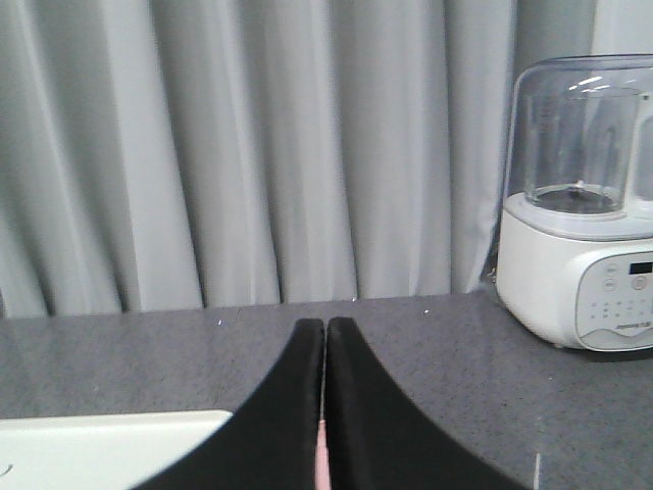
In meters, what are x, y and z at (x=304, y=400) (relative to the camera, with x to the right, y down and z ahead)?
(-0.003, 0.027, 0.081)

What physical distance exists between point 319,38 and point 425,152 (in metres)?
0.224

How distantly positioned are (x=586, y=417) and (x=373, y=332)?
28.6 centimetres

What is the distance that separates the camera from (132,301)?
0.839 meters

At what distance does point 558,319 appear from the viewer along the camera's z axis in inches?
25.17

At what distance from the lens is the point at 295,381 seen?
87 mm

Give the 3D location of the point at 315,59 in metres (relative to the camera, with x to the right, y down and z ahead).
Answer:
(-0.015, -0.237, 0.701)

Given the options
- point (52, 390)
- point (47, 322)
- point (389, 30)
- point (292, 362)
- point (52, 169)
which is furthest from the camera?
point (47, 322)

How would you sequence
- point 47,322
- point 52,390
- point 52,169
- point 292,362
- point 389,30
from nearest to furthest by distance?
1. point 292,362
2. point 52,390
3. point 389,30
4. point 52,169
5. point 47,322

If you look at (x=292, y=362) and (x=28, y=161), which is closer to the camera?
(x=292, y=362)

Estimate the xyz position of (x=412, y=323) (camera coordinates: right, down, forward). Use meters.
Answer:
(0.129, 0.139, 0.759)

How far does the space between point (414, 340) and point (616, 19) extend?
1.713ft

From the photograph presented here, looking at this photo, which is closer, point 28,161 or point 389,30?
point 389,30

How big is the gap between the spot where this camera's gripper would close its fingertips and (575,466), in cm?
49.0

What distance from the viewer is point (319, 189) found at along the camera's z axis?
30.55 inches

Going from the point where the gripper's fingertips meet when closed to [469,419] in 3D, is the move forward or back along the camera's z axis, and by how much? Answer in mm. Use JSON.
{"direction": "forward", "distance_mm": 442}

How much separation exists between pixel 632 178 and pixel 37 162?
2.706 ft

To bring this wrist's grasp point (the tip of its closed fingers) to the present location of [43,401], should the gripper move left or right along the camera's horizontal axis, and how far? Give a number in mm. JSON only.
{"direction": "left", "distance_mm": 343}

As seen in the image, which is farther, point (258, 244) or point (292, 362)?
point (258, 244)

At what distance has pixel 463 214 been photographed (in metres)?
0.807

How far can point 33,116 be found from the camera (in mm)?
734

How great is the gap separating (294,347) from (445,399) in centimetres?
54.3

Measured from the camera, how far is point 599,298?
60.8 cm

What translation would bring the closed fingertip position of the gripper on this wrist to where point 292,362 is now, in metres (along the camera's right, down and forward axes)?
(-0.006, -0.006, -0.028)

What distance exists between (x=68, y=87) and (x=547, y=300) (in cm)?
70.9

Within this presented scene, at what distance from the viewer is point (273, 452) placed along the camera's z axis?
0.066 metres

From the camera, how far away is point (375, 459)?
6.4 centimetres
